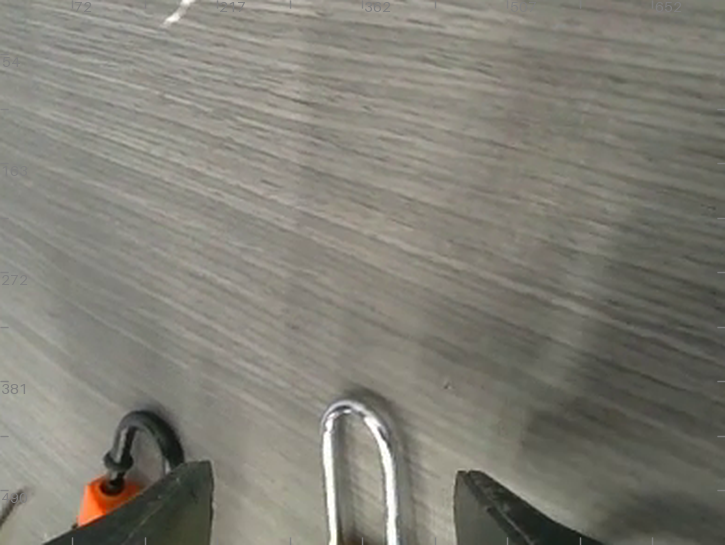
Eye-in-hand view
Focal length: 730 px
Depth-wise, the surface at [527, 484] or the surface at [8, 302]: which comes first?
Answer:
The surface at [527, 484] is in front.
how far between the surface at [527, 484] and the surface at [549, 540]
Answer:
They're about 0.075 m apart.
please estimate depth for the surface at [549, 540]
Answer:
0.093 m.
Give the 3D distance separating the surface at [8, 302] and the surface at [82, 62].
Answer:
Best guess: 0.177 m.
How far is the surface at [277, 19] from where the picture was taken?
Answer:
0.154 m, roughly.
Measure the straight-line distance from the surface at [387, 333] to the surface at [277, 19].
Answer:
I get 0.075 m.
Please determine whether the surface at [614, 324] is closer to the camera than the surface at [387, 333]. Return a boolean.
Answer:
True
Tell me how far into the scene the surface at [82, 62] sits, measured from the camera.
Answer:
About 0.212 m.
